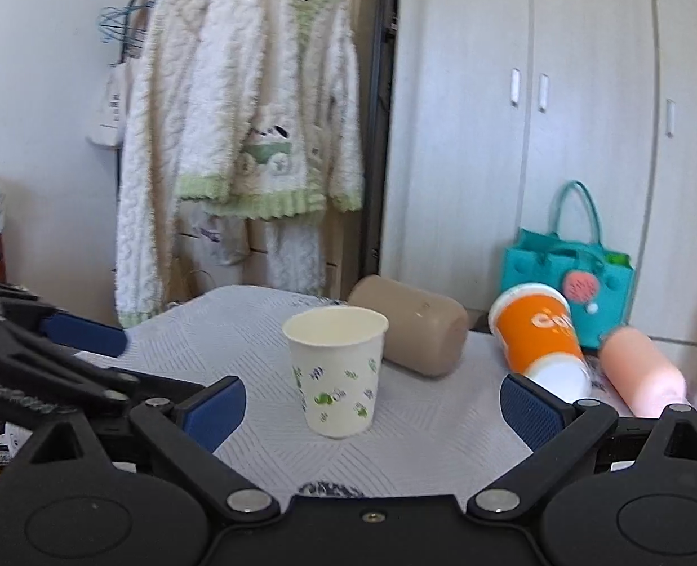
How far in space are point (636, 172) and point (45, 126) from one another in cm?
173.4

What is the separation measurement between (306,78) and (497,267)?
0.661 m

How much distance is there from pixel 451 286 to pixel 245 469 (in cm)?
91.1

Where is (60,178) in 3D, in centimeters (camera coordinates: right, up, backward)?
(-97.2, 35.0, -113.1)

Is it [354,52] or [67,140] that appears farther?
[67,140]

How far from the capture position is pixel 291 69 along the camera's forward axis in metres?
0.793

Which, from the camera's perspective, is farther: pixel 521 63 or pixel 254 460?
pixel 521 63

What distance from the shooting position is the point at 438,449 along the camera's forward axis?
276 mm

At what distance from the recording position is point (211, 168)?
0.722 m

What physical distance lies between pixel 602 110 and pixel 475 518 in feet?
3.594

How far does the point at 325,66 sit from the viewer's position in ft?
3.031

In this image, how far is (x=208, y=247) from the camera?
4.659ft

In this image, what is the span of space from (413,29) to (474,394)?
0.963m

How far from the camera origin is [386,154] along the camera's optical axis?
106.1 centimetres

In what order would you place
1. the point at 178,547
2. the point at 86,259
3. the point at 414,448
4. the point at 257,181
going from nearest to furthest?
the point at 178,547, the point at 414,448, the point at 257,181, the point at 86,259

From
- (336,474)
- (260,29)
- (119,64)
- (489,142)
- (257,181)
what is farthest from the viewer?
(119,64)

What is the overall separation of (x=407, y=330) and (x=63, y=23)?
1.462 m

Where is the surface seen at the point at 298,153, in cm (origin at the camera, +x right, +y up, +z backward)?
(-10.6, 27.0, -84.1)

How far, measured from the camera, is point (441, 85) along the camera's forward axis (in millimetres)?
959

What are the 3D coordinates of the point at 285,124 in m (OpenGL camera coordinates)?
(-0.131, 0.325, -0.814)

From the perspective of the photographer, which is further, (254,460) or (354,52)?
(354,52)

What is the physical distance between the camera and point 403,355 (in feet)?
1.217

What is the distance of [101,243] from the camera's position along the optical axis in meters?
1.337
